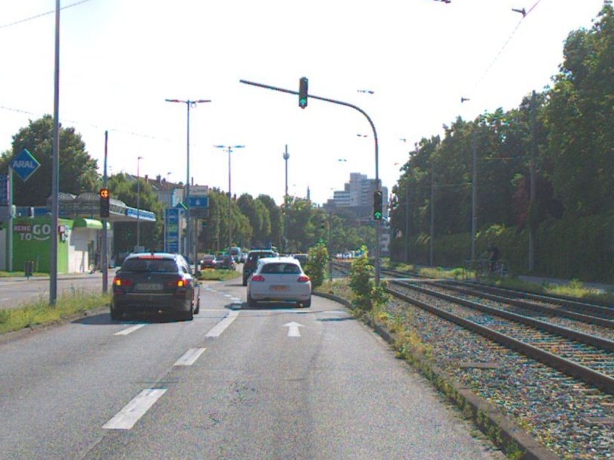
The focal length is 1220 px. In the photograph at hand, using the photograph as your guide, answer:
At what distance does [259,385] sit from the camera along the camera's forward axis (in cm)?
1503

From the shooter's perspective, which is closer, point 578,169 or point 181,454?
point 181,454

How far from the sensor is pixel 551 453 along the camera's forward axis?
364 inches

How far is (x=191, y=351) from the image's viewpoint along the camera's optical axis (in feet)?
66.0

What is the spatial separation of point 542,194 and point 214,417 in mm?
67682

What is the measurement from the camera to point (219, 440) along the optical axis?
34.4 ft

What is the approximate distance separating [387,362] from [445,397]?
4.54 meters

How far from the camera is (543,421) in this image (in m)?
11.5

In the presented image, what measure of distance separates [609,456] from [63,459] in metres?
4.25

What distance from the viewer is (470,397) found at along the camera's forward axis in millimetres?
12961

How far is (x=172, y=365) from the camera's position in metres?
17.7

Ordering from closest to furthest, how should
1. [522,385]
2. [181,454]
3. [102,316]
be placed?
[181,454] → [522,385] → [102,316]

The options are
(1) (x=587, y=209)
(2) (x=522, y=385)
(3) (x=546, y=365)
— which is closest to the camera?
(2) (x=522, y=385)

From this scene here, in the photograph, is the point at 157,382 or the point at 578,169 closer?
the point at 157,382

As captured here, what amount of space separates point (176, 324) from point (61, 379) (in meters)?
12.7

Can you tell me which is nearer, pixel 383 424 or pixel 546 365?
pixel 383 424

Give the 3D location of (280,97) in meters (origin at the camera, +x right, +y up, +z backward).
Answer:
(-0.79, 3.77, -36.71)

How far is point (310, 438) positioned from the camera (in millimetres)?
10591

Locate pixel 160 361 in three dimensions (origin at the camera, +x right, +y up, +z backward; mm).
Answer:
(-2193, -1881, -18347)

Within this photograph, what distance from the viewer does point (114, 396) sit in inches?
548

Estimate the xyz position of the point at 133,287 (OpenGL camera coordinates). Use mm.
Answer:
(-3837, -1198, -27061)

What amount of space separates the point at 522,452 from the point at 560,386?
5.75 metres

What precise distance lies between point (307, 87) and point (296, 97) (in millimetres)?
490
